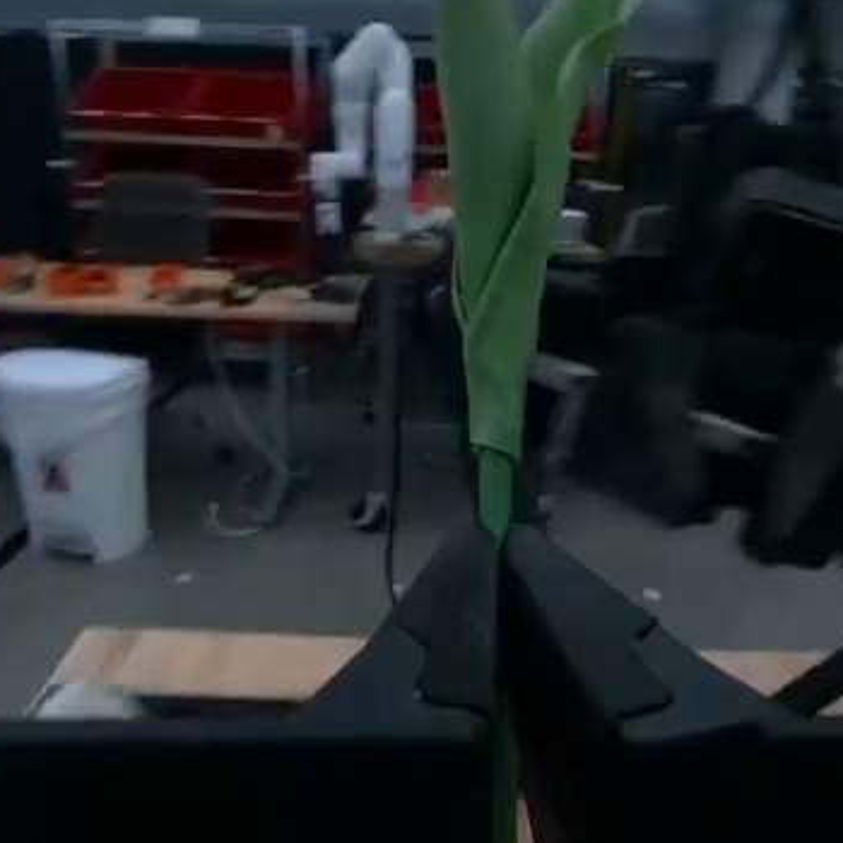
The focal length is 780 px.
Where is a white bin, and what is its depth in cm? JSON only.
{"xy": [71, 396], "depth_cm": 222.8}
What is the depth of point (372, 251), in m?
2.412
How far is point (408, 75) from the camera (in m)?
2.297
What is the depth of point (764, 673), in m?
0.732
